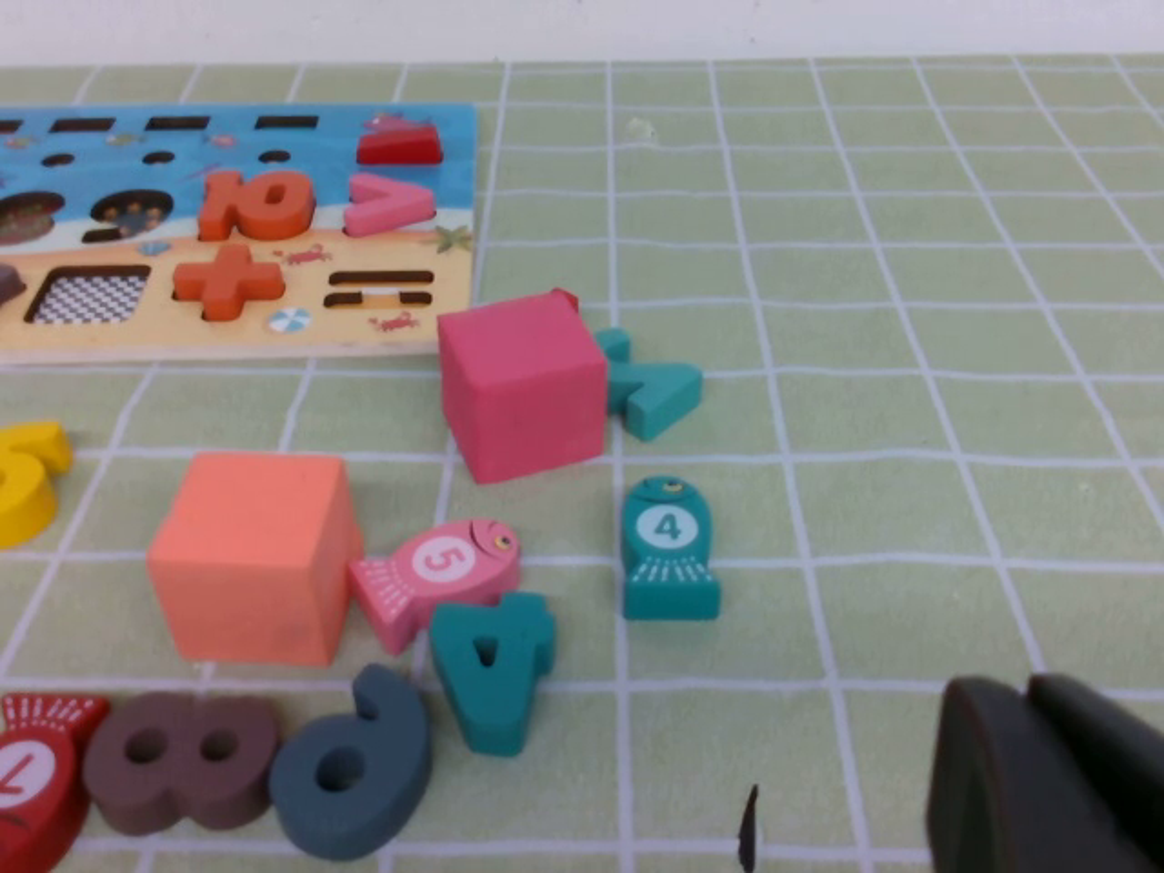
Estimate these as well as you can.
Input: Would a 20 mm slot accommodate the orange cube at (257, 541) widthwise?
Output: no
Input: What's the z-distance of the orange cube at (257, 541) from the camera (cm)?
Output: ~24.0 cm
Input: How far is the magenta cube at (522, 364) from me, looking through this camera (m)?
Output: ~0.288 m
